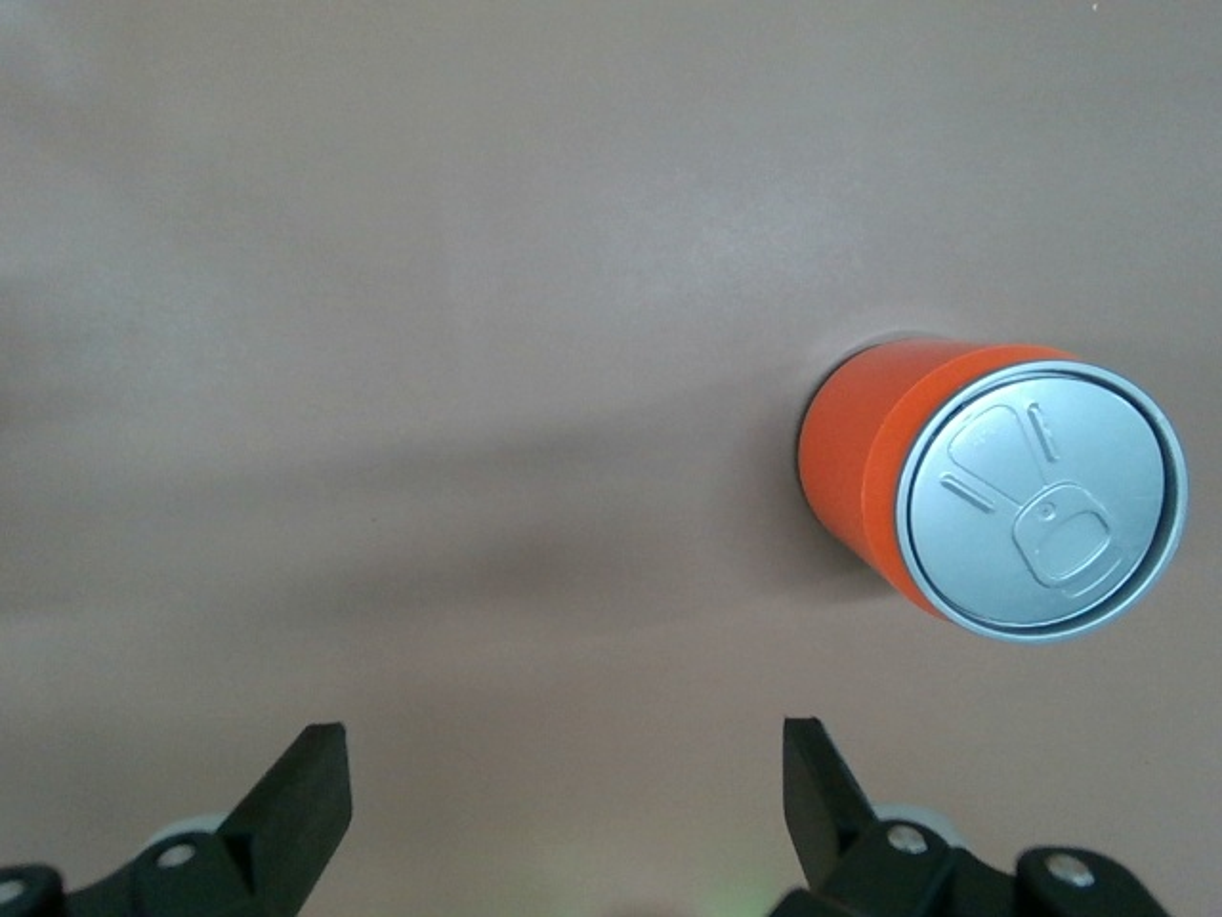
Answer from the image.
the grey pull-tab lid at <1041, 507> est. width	162 mm
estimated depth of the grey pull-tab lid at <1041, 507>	418 mm
